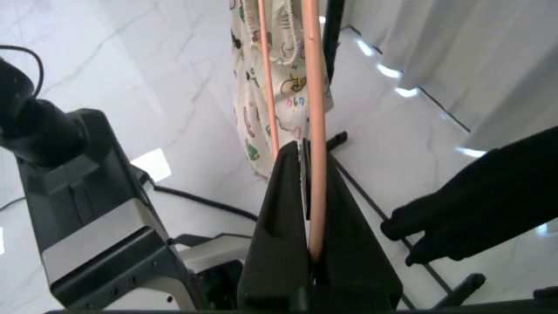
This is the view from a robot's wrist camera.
estimated depth of the spot at 350,98:
1.40 metres
est. distance the spot at 112,59 to the spot at 423,67:
1.61 metres
est. distance the spot at 350,98 to the spot at 156,121:
0.95 metres
